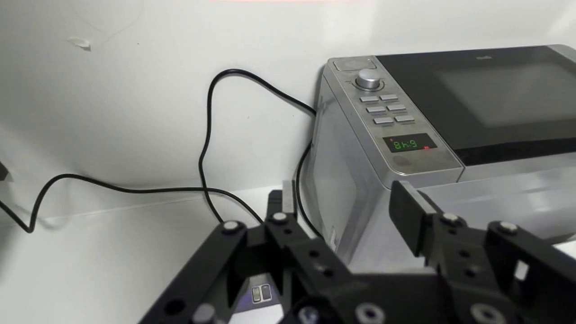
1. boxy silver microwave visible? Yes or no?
yes
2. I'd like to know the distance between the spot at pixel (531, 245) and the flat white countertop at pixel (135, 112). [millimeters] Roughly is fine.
498
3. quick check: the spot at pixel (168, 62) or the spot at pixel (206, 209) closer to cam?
spot at pixel (168, 62)
